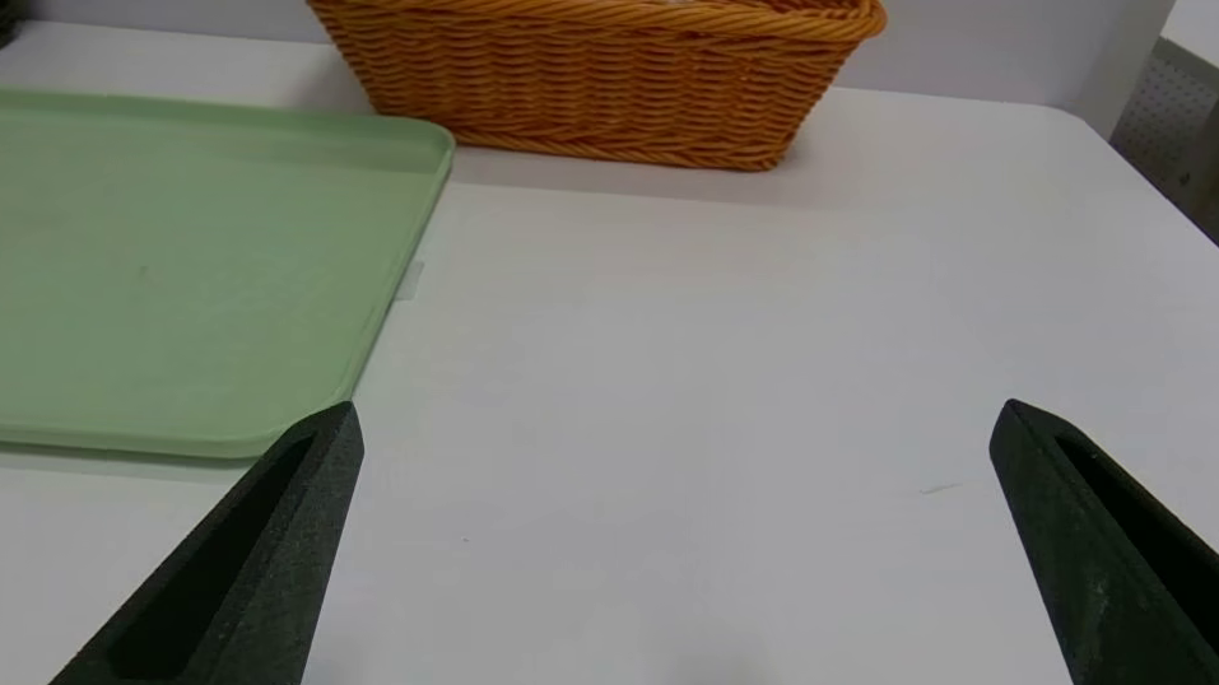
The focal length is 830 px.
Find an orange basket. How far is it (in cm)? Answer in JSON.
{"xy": [638, 80], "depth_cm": 40.8}
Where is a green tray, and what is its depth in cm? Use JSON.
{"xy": [94, 269], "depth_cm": 33.2}
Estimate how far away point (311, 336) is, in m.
0.310
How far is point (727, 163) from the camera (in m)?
0.449
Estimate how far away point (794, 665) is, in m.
0.219
